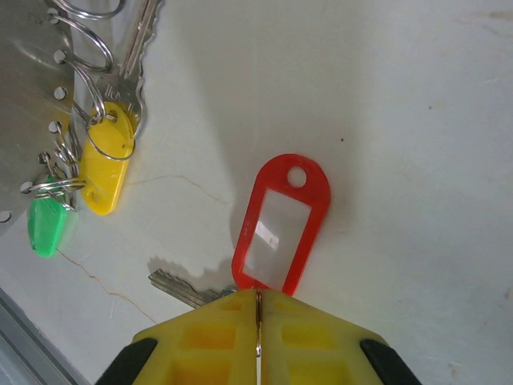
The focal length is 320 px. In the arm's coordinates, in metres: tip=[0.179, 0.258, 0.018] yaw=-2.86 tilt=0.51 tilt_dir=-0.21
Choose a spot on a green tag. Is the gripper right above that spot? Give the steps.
Green tag: pixel (46, 224)
Spot straight below the gripper: (270, 292)
Offset right in the image ~ -0.110 m
Offset up in the image ~ 0.006 m
Image right, in the arm's axes = (cos(yaw), sin(yaw)) = (cos(-2.86), sin(-2.86)) = (-0.961, -0.278)
Image up, in the arm's axes = (-sin(yaw), cos(yaw)) = (0.278, -0.961)
Move = offset right * image right + offset up * image up = -0.110 * (-0.961, -0.278) + 0.006 * (0.278, -0.961) = (0.107, 0.025) m
Goal = tip + move = (0.179, 0.258) + (0.107, 0.025) = (0.286, 0.283) m
Length of the move = sqrt(0.107**2 + 0.025**2) = 0.110 m
Lined up (within 0.02 m)? 0.110 >= 0.02, so no
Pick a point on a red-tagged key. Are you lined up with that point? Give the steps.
Red-tagged key: pixel (282, 228)
Spot straight below the gripper: (270, 292)
Offset right in the image ~ 0.004 m
Offset up in the image ~ 0.022 m
Image right, in the arm's axes = (cos(yaw), sin(yaw)) = (cos(-2.86), sin(-2.86)) = (-0.961, -0.278)
Image up, in the arm's axes = (-sin(yaw), cos(yaw)) = (0.278, -0.961)
Move = offset right * image right + offset up * image up = 0.004 * (-0.961, -0.278) + 0.022 * (0.278, -0.961) = (0.002, -0.022) m
Goal = tip + move = (0.179, 0.258) + (0.002, -0.022) = (0.181, 0.236) m
Length of the move = sqrt(0.002**2 + (-0.022)**2) = 0.022 m
Lined up (within 0.02 m)? 0.022 >= 0.02, so no
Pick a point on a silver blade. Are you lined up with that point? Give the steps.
Silver blade: pixel (180, 287)
Spot straight below the gripper: (270, 292)
Offset right in the image ~ -0.037 m
Offset up in the image ~ -0.009 m
Image right, in the arm's axes = (cos(yaw), sin(yaw)) = (cos(-2.86), sin(-2.86)) = (-0.961, -0.278)
Image up, in the arm's axes = (-sin(yaw), cos(yaw)) = (0.278, -0.961)
Move = offset right * image right + offset up * image up = -0.037 * (-0.961, -0.278) + (-0.009) * (0.278, -0.961) = (0.033, 0.019) m
Goal = tip + move = (0.179, 0.258) + (0.033, 0.019) = (0.212, 0.277) m
Length of the move = sqrt(0.033**2 + 0.019**2) = 0.038 m
Lined up (within 0.02 m)? 0.038 >= 0.02, so no
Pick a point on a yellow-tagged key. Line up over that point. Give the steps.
Yellow-tagged key: pixel (108, 164)
Spot straight below the gripper: (270, 292)
Offset right in the image ~ -0.064 m
Offset up in the image ~ 0.036 m
Image right, in the arm's axes = (cos(yaw), sin(yaw)) = (cos(-2.86), sin(-2.86)) = (-0.961, -0.278)
Image up, in the arm's axes = (-sin(yaw), cos(yaw)) = (0.278, -0.961)
Move = offset right * image right + offset up * image up = -0.064 * (-0.961, -0.278) + 0.036 * (0.278, -0.961) = (0.072, -0.017) m
Goal = tip + move = (0.179, 0.258) + (0.072, -0.017) = (0.251, 0.241) m
Length of the move = sqrt(0.072**2 + (-0.017)**2) = 0.074 m
Lined up to begin with (within 0.02 m)? 0.074 >= 0.02, so no
